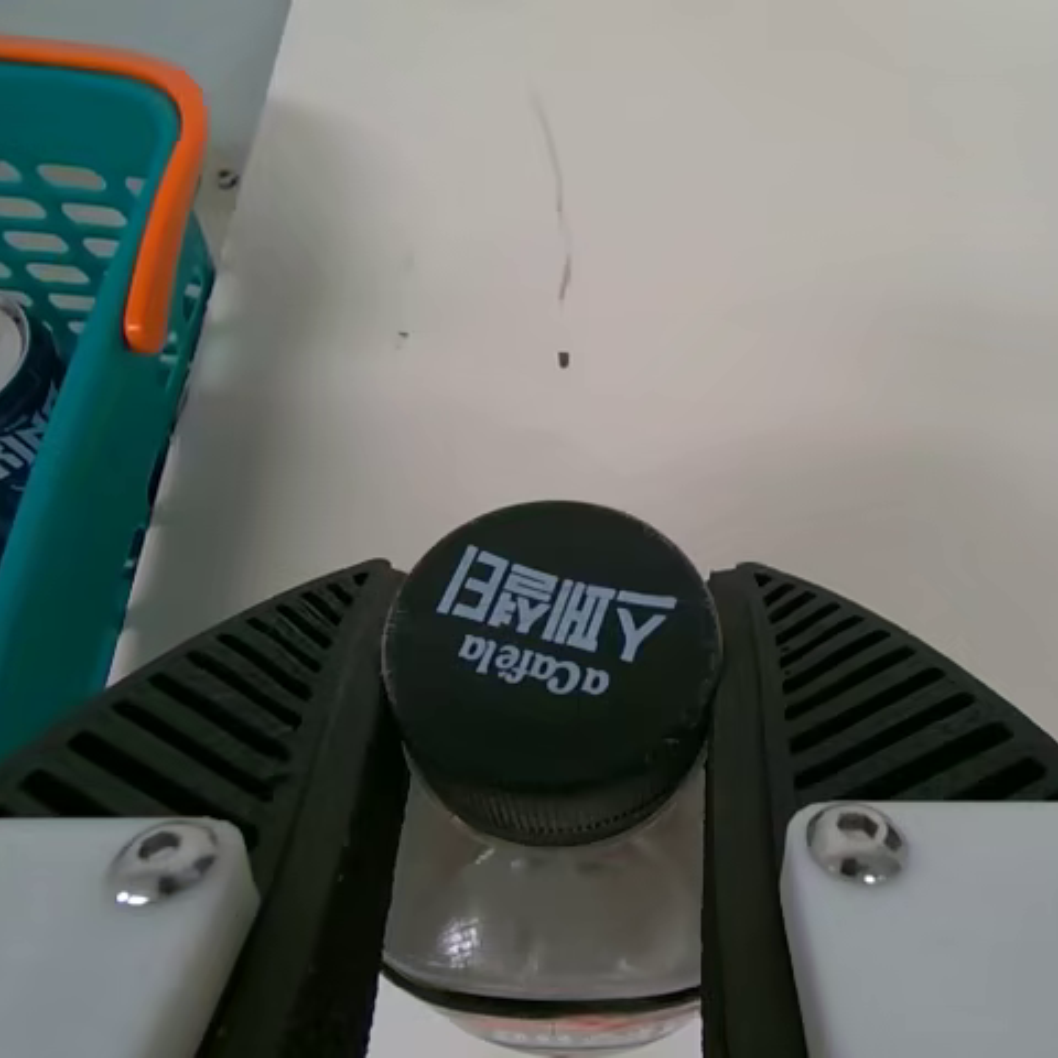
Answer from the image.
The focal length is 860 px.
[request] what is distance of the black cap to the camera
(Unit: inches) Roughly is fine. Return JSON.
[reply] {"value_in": 4}
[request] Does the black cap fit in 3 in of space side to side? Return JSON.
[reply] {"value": true}
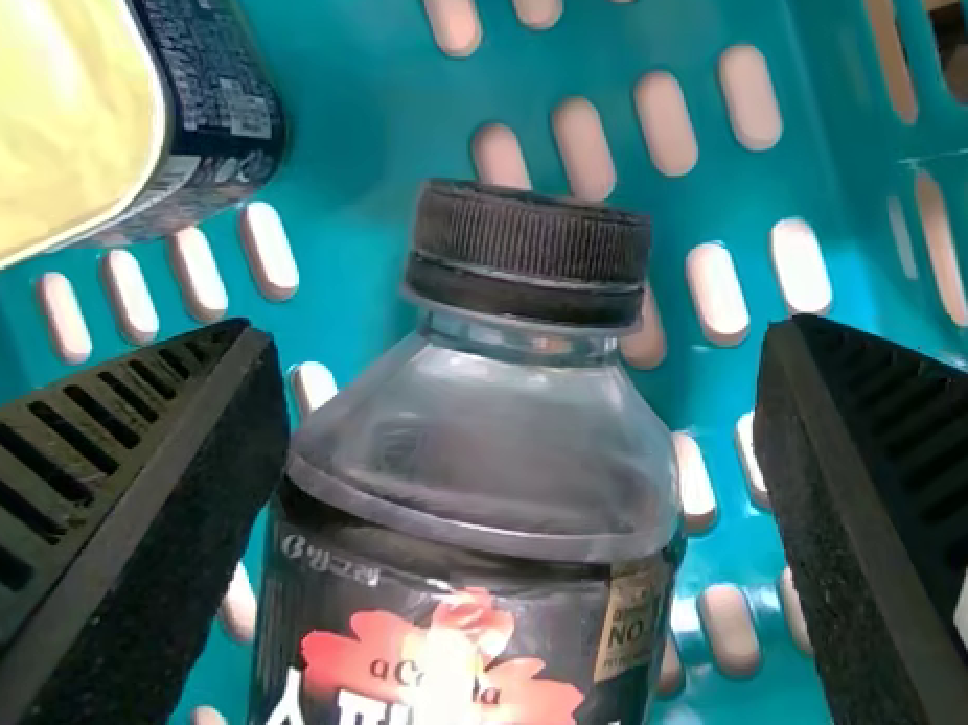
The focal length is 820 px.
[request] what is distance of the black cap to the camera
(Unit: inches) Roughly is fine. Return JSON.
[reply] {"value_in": 5}
